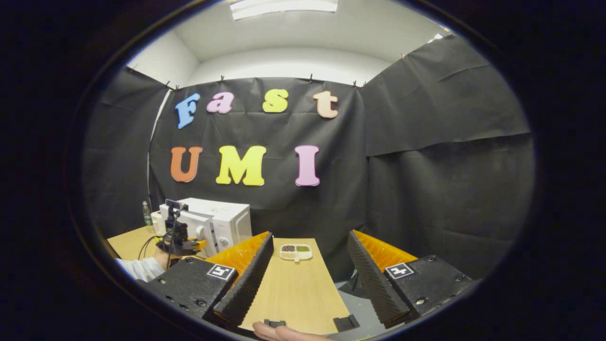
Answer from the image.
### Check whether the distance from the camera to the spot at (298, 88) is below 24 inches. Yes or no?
no

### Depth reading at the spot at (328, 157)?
around 39.7 inches

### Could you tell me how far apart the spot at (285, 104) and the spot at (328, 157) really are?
around 21.6 inches

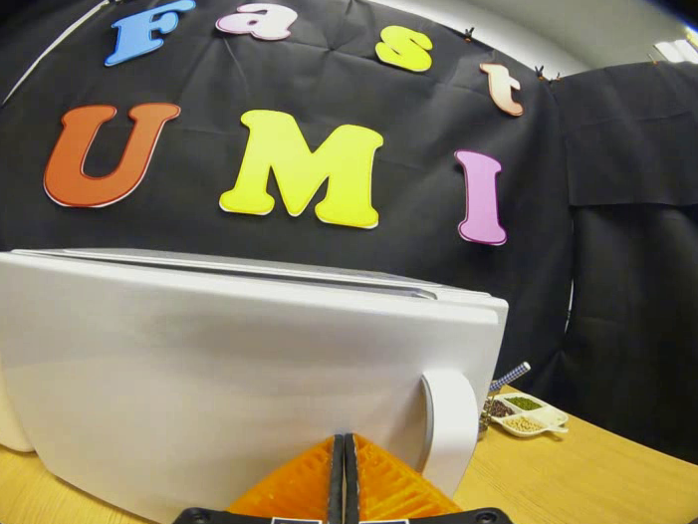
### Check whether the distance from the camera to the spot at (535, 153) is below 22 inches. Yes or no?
no

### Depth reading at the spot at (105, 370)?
around 4.8 inches

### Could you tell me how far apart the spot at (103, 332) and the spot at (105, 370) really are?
around 0.9 inches

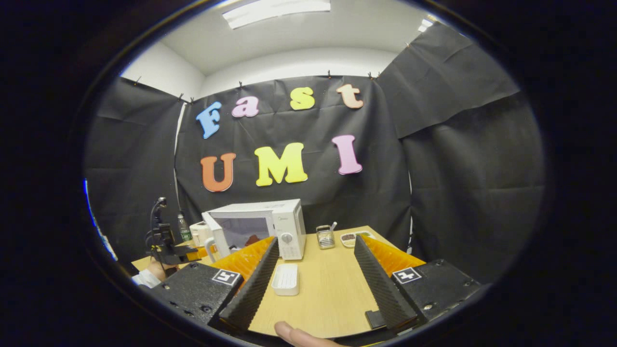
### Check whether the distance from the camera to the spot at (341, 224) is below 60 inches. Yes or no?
yes

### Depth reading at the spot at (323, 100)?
around 41.2 inches

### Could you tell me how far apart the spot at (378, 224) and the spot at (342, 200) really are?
around 13.0 inches

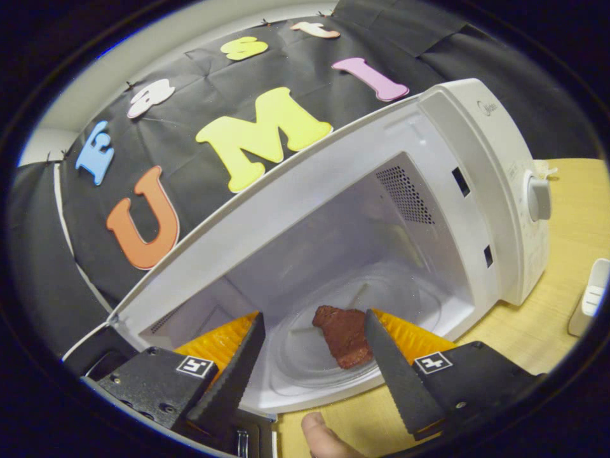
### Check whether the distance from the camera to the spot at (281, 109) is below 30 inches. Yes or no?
yes

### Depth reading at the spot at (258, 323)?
around 5.3 inches

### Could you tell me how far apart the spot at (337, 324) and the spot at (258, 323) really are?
around 6.6 inches

